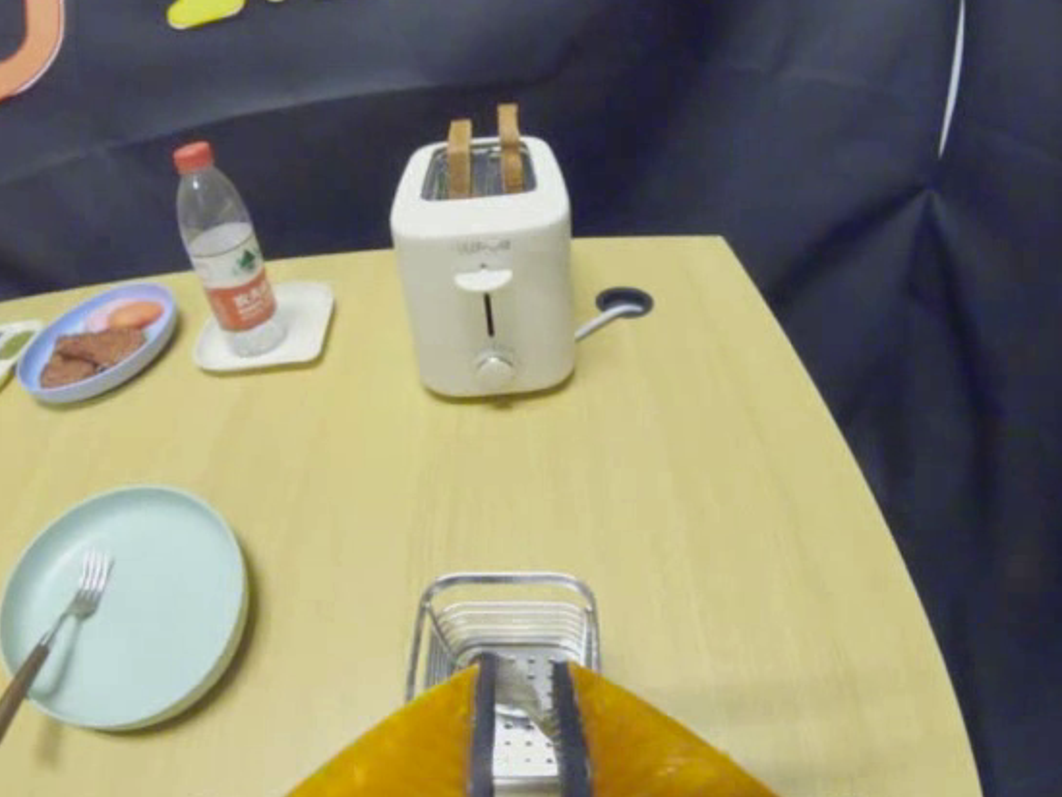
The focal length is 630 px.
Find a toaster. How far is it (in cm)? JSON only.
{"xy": [482, 248], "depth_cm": 38.8}
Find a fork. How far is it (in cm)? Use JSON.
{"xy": [95, 558], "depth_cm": 35.7}
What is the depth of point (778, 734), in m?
0.258
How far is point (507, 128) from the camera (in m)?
0.419
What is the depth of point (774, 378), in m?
0.487
